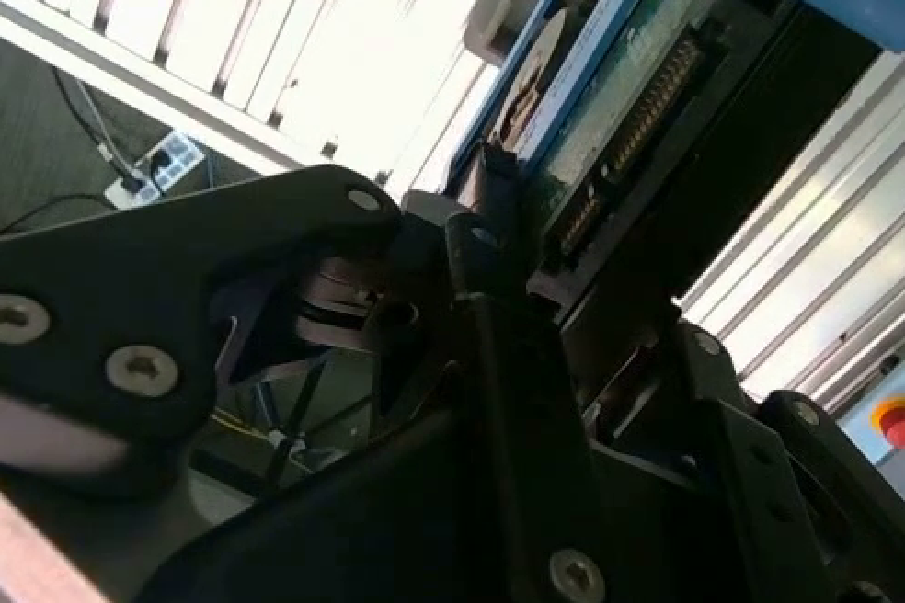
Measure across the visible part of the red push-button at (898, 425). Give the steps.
True span ≈ 3.7 cm
Opposite edges: (898, 396), (898, 447)
Apparent span = 447 − 396 = 51 px
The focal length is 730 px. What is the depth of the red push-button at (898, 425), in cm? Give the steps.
Depth = focal length × true span / apparent span = 730 × 3.7 / 51 = 53.0 cm
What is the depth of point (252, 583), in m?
0.06
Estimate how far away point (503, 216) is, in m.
0.14
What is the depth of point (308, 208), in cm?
10.3
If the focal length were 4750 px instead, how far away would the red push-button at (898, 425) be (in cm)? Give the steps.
Depth = focal length × true span / apparent span = 4750 × 3.7 / 51 = 344.6 cm
